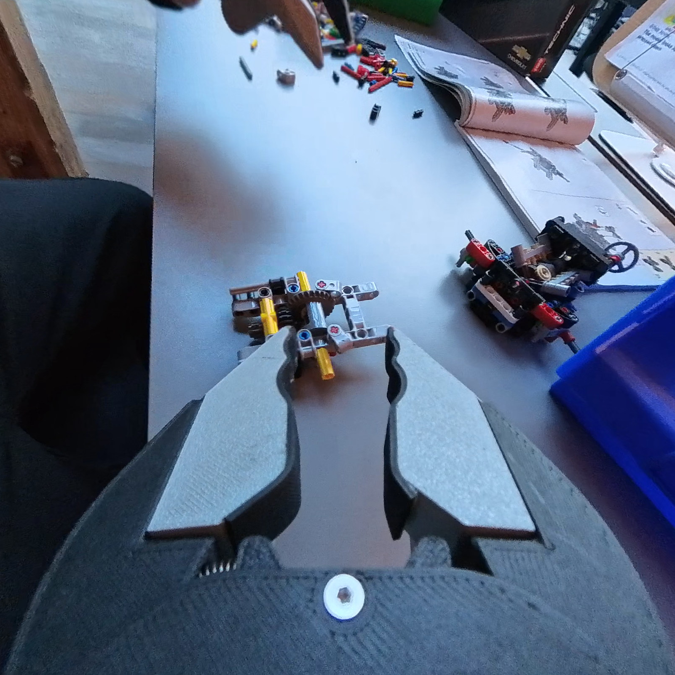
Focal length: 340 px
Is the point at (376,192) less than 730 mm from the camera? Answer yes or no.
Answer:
Yes
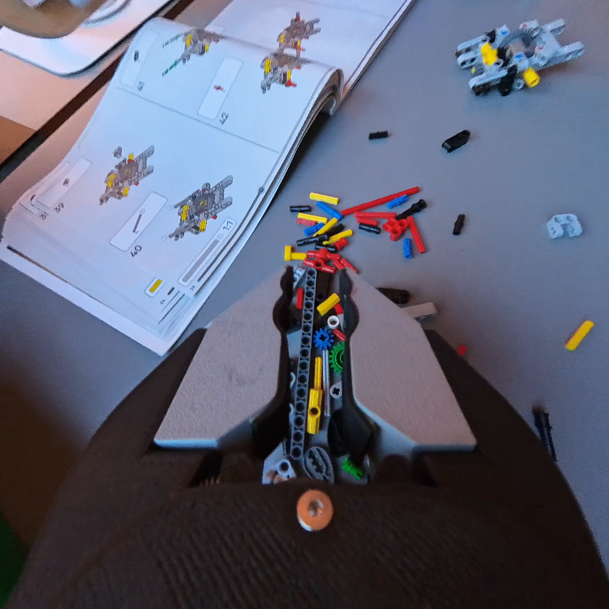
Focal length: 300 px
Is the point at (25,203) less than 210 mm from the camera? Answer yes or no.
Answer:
No
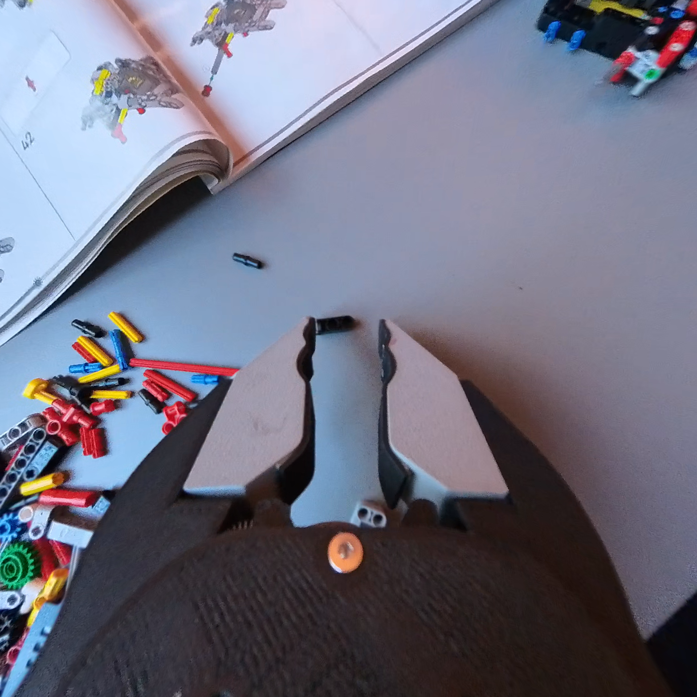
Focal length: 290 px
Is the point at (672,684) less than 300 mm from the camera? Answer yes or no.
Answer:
Yes
